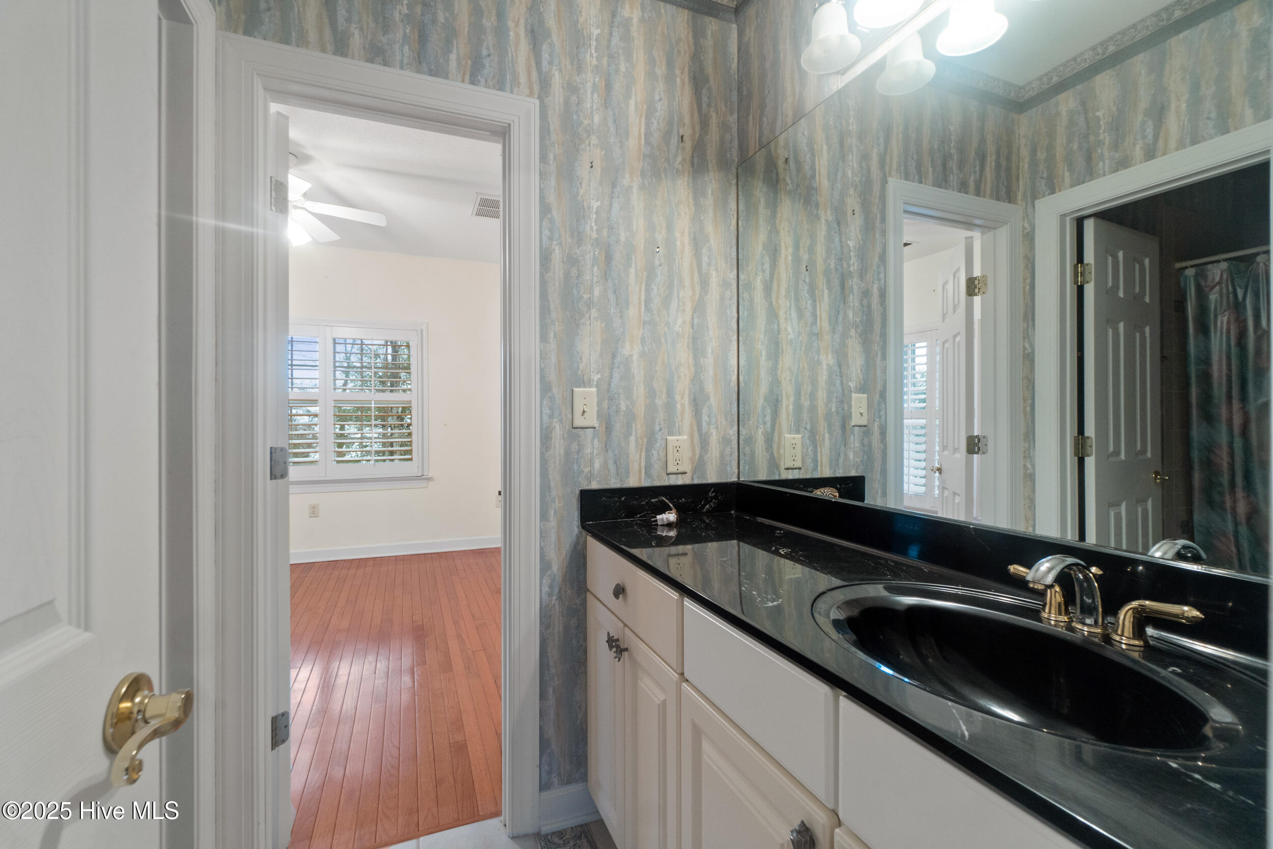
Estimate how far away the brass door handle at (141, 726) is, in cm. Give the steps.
Edges: (192, 690), (113, 786)
Real span ≈ 10.5 cm
Span in the image = √((192 − 113)² + (786 − 690)²) = 124 px
Focal length ≈ 530 px
Distance from the camera = focal length × real span ÷ span in the image = 530 × 10.5 ÷ 124 = 44.9 cm
